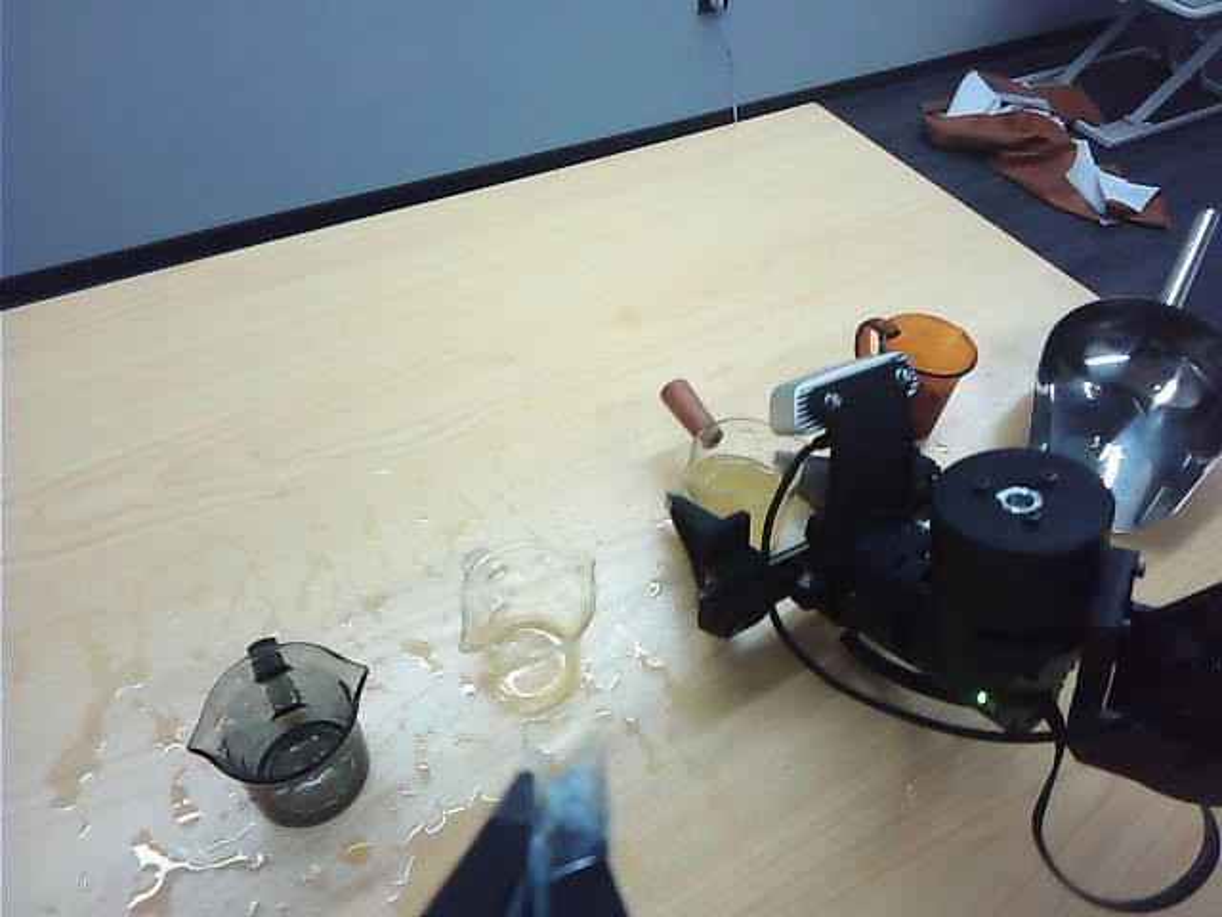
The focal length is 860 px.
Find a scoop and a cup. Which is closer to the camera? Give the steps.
Scoop: pixel (1127, 402), depth ≈ 56.5 cm
Cup: pixel (527, 591), depth ≈ 45.7 cm
Compare the depths: 45.7 < 56.5
Closer to the camera: cup
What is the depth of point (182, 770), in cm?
38.2
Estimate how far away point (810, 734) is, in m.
0.416
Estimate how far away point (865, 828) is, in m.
0.389
